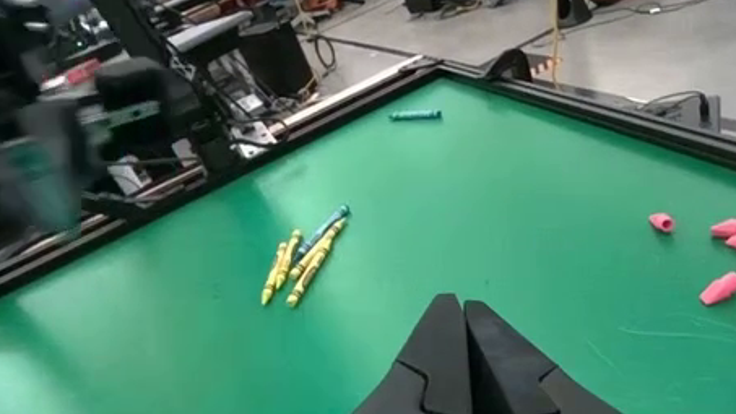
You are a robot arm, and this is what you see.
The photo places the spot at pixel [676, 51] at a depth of 269.5 cm.
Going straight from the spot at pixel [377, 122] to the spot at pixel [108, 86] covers 48.9 cm.
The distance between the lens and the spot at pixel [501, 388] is 7.0 cm.
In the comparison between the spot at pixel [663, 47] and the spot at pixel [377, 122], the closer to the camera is the spot at pixel [377, 122].
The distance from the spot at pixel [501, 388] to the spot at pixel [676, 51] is 320.1 cm.
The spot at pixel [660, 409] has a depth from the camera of 26.8 cm.
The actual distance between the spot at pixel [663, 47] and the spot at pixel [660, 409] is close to 307.7 cm.
